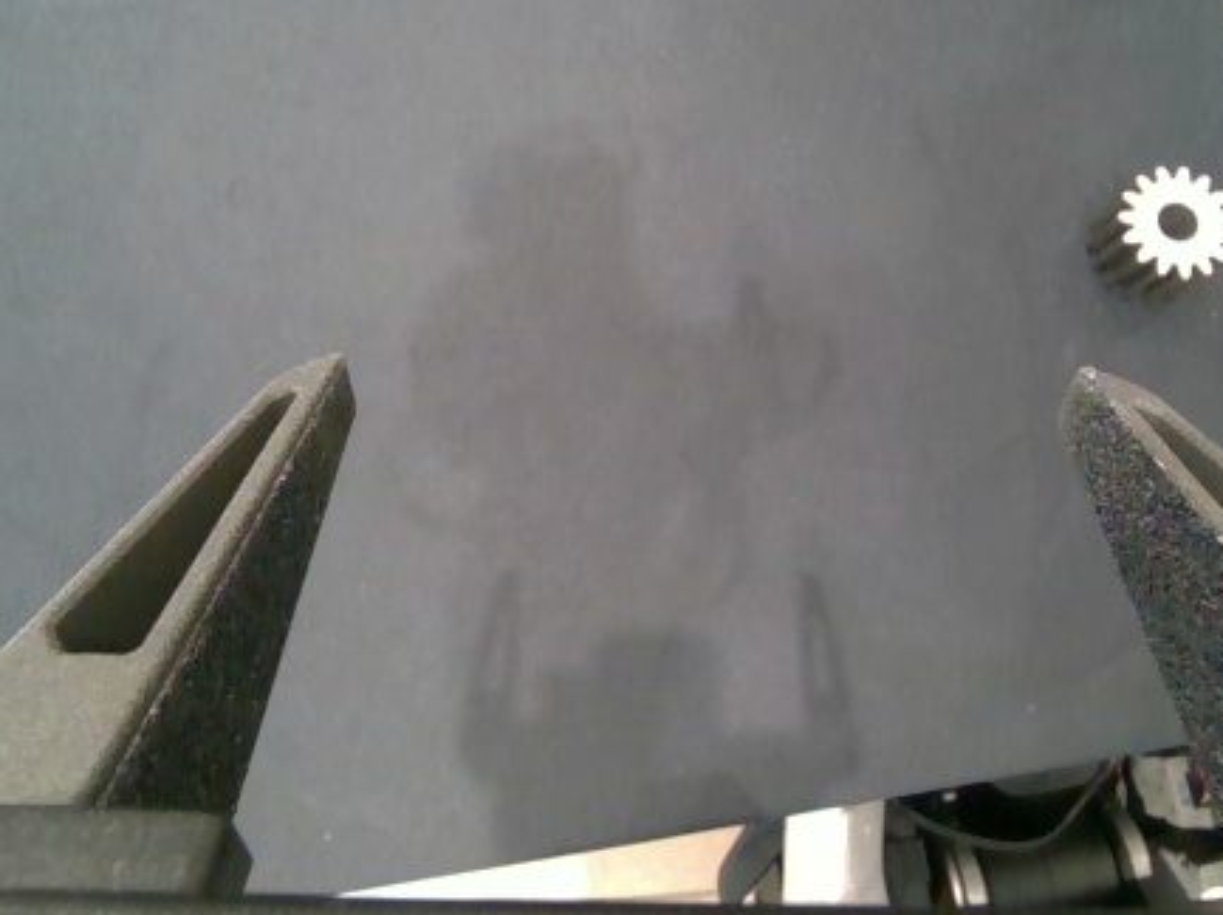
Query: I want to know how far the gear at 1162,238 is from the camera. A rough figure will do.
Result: 32 centimetres
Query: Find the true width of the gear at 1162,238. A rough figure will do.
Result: 4 centimetres
